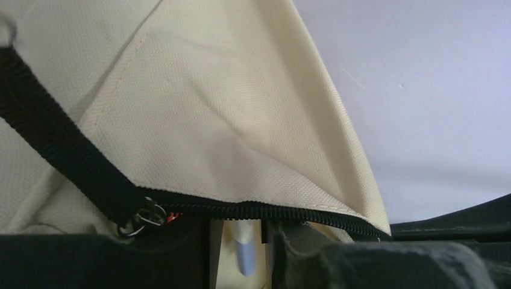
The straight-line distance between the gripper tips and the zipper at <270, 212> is 5.0 centimetres.
